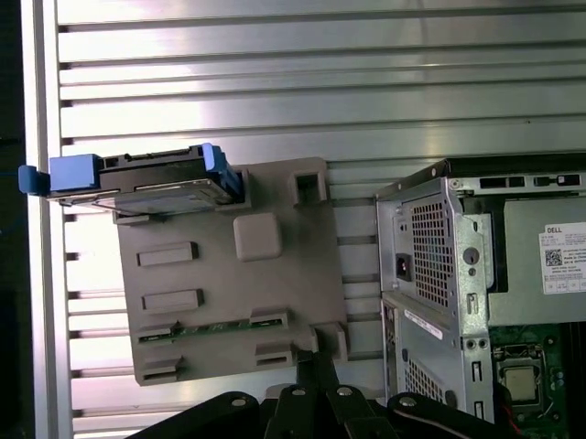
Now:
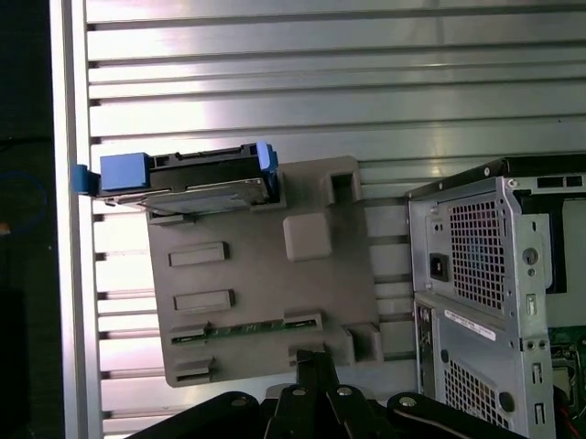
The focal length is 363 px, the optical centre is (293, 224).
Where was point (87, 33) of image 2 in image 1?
[58, 35]
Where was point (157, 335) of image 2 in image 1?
[127, 334]
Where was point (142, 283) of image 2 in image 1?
[113, 283]
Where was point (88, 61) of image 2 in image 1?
[59, 63]
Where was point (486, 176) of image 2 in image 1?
[433, 176]
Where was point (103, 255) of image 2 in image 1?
[75, 255]
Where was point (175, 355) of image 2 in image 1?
[143, 354]
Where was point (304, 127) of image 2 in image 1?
[273, 128]
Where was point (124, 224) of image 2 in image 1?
[94, 224]
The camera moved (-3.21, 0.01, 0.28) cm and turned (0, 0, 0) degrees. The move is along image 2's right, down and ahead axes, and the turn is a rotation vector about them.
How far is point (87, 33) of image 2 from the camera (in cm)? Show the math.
In image 1: (58, 35)
Lens distortion: small
Corrected for the turn = (58, 35) rotated by (0, 0, 0) degrees = (58, 35)
Parallax in x = 58 - 87 = -29 px
Pixels from centre = 58 - 293 = -235 px
Depth = (focal length * move right - pixels from centre * move ahead) / parallax = (363 * (-3.21) - (-235) * 0.28) / (-29) = (-1165.23 - (-65.8)) / (-29) = -1099.43 / (-29) = 37.9 cm
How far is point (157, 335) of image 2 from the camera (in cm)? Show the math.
In image 1: (127, 334)
Lens distortion: small
Corrected for the turn = (127, 334) rotated by (0, 0, 0) degrees = (127, 334)
Parallax in x = 127 - 157 = -30 px
Pixels from centre = 127 - 293 = -166 px
Depth = (focal length * move right - pixels from centre * move ahead) / parallax = (363 * (-3.21) - (-166) * 0.28) / (-30) = (-1165.23 - (-46.48)) / (-30) = -1118.75 / (-30) = 37.3 cm
